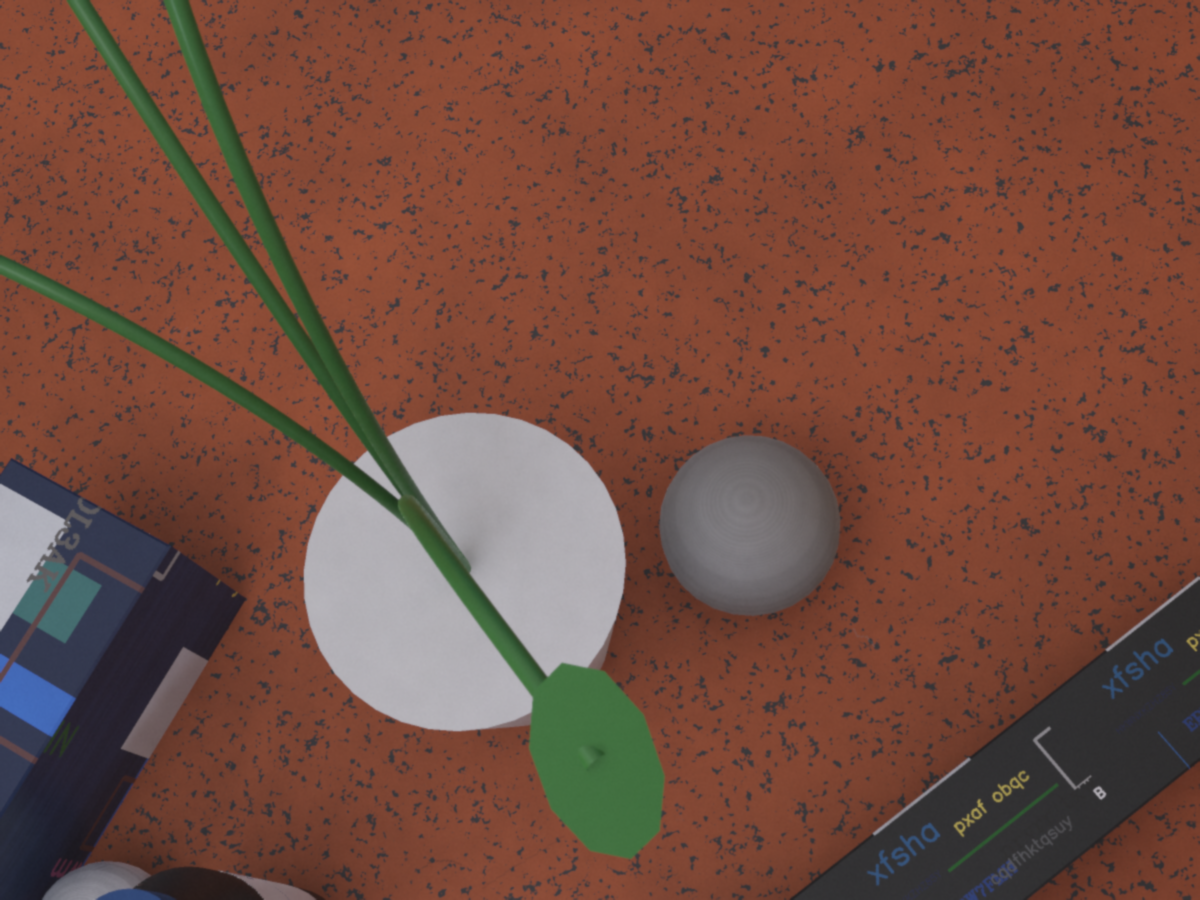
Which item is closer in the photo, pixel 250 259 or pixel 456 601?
pixel 250 259

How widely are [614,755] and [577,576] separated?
0.665ft

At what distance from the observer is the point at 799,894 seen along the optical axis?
0.469 meters

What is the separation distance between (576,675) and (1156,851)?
311mm

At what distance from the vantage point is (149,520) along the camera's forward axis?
573mm

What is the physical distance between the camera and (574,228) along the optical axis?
0.588m

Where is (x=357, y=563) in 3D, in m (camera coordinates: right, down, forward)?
(-0.070, 0.033, 0.470)

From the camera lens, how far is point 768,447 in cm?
50.3

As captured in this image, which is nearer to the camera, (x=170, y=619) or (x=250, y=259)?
(x=250, y=259)

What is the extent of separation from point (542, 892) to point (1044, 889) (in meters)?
0.155

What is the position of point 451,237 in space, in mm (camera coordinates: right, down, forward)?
(-54, -77, 593)

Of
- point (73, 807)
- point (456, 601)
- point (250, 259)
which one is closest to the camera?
point (250, 259)

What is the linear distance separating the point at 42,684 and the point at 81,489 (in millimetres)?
113

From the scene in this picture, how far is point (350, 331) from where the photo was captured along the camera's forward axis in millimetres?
586

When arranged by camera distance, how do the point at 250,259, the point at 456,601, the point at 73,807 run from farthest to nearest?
the point at 73,807 > the point at 456,601 > the point at 250,259

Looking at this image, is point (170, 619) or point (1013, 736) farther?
point (170, 619)

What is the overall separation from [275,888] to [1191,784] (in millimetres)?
278

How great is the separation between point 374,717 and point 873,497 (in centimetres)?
18.1

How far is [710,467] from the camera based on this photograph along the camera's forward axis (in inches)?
19.68

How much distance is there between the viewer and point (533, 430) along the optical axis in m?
0.476

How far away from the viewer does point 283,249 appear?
0.308 meters

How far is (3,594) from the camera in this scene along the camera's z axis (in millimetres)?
494

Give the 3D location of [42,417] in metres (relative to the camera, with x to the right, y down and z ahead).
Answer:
(-0.201, -0.012, 0.591)
